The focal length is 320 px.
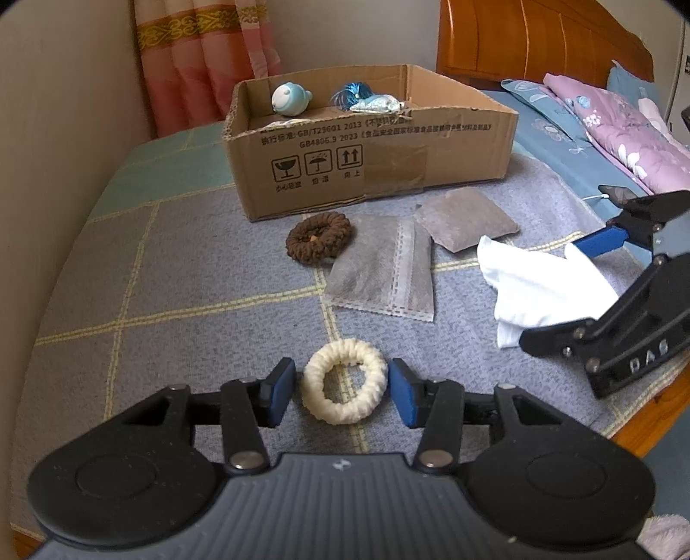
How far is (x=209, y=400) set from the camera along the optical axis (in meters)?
0.094

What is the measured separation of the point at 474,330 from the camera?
7.17 inches

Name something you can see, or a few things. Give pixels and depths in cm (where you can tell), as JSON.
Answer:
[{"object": "cardboard box", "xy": [371, 172], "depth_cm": 24.6}, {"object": "brown ring", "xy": [319, 236]}, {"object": "cream ring", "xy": [344, 381]}]

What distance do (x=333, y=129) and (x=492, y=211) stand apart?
0.141 m

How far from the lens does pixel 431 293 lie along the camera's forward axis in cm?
19.7

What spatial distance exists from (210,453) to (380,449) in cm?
8.4

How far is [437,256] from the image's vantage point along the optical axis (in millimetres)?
224

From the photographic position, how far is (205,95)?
22.78 inches

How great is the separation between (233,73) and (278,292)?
65.1cm

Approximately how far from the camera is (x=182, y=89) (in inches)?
21.54

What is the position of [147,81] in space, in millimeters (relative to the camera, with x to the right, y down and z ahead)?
(-429, -460, 498)

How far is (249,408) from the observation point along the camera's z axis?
84mm

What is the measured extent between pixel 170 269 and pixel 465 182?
270mm

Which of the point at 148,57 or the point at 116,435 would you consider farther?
the point at 148,57

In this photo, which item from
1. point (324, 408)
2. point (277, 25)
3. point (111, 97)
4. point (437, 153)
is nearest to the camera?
point (324, 408)

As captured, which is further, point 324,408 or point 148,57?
point 148,57

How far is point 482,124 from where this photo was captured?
0.755ft

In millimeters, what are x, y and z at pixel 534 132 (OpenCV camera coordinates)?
(547, -446, 710)
